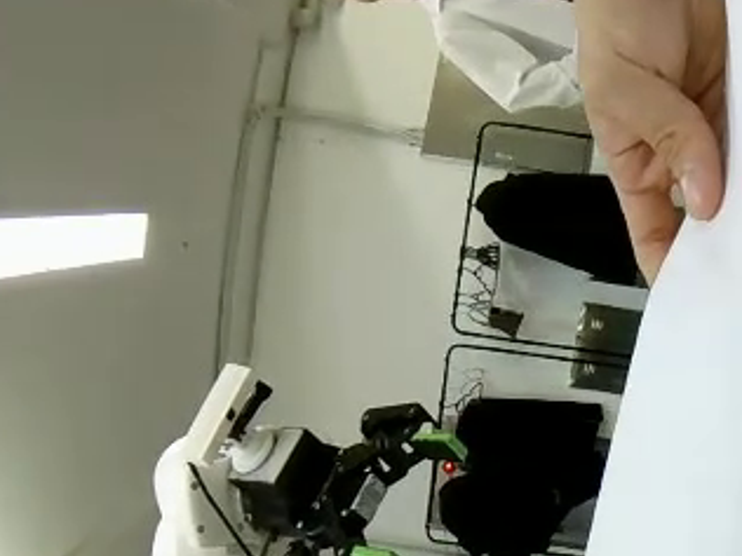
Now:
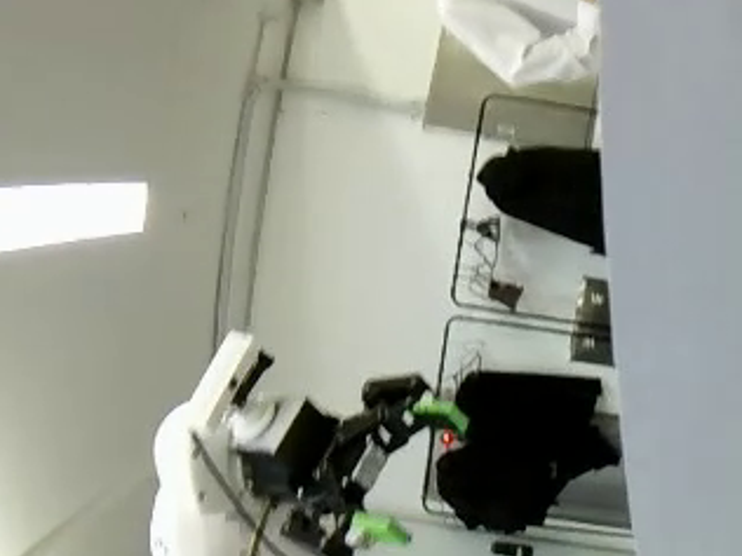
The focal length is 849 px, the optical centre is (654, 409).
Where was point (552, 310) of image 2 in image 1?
[553, 337]
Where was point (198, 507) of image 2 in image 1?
[198, 540]
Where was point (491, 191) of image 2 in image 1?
[490, 218]
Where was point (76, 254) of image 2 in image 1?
[75, 284]
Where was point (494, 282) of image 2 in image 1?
[494, 309]
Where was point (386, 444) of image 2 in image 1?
[385, 475]
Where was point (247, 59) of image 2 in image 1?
[245, 89]
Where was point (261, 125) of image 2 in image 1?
[260, 154]
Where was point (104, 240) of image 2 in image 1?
[104, 267]
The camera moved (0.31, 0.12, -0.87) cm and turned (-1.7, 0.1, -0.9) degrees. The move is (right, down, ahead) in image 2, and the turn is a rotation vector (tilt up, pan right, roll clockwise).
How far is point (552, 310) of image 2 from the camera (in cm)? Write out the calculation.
Match in image 1: (553, 337)
Lens distortion: small
Without the rotation = (553, 337) rotated by (1.7, -0.1, 0.9) degrees = (553, 310)
Disparity in x = 553 − 552 = 1 px, too small to triangulate
Depth ≈ 436.2 cm
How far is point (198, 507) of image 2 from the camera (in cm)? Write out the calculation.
Match in image 1: (198, 540)
Lens distortion: too large to triangulate
Depth ≈ 60.1 cm
